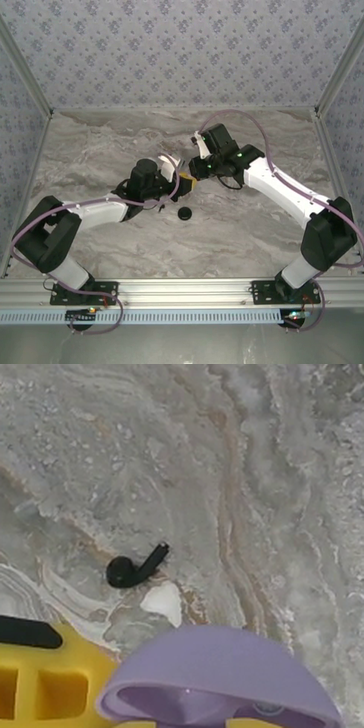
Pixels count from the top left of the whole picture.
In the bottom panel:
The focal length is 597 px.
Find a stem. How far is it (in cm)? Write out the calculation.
Location: (127, 571)
Endpoints: (106, 578), (163, 560)
Size in the image = sqrt((163 - 106)^2 + (578 - 560)^2) = 60 px
Actual size ≈ 2.9 cm
Depth = focal length * actual size / size in the image = 597 * 2.9 / 60 = 28.9 cm
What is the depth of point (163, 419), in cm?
29.5
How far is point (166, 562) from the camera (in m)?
0.28
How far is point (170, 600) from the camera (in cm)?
27.8
